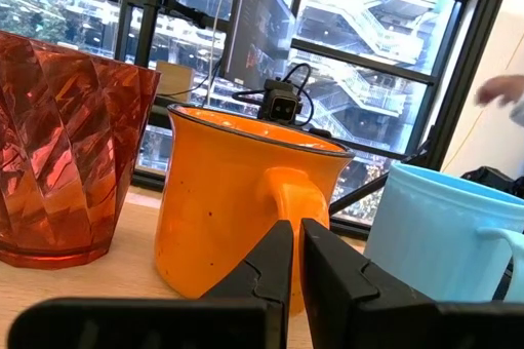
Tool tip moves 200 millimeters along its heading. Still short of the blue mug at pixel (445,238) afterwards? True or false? false
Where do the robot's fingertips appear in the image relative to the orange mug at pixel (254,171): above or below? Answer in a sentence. In the image, the robot's fingertips are below the orange mug at pixel (254,171).
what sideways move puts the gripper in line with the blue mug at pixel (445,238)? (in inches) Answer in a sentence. The off-center distance of the blue mug at pixel (445,238) from the gripper centerline is 3.6 inches to the right.
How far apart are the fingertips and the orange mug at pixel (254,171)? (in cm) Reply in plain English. Straight-line range from the fingertips to the orange mug at pixel (254,171): 4.7 centimeters.
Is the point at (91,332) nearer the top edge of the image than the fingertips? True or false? False.
